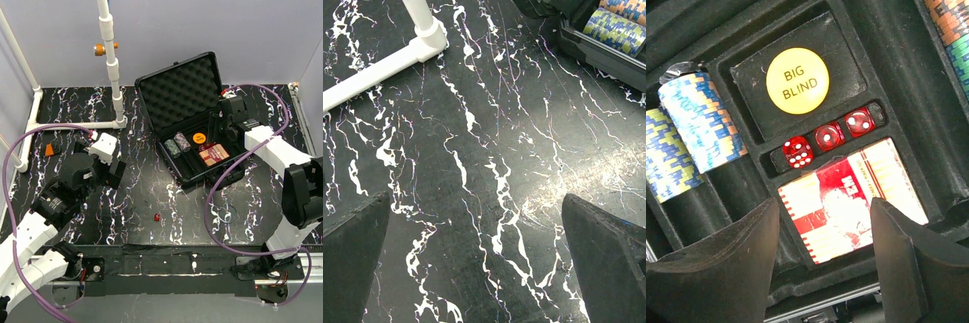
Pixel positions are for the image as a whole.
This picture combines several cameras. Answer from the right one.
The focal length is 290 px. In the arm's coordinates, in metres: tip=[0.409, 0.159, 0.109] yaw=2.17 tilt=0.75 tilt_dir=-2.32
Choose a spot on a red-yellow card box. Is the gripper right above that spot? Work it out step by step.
Red-yellow card box: at (849, 198)
Going straight down, the gripper lands at: (842, 179)
Error right in the image ≈ 0.005 m
Error up in the image ≈ -0.014 m
Image right, in the arm's axes = (cos(yaw), sin(yaw)) = (cos(2.17), sin(2.17)) = (-0.564, 0.826)
Image up, in the arm's axes = (-sin(yaw), cos(yaw)) = (-0.826, -0.564)
Move = error right * image right + error up * image up = 0.005 * (-0.564, 0.826) + (-0.014) * (-0.826, -0.564) = (0.009, 0.012) m
Goal = tip + move = (0.409, 0.159) + (0.009, 0.012) = (0.418, 0.171) m
Distance to move = sqrt(0.009^2 + 0.012^2) = 0.015 m
Lined up (within 0.02 m)? 0.015 < 0.02, so yes
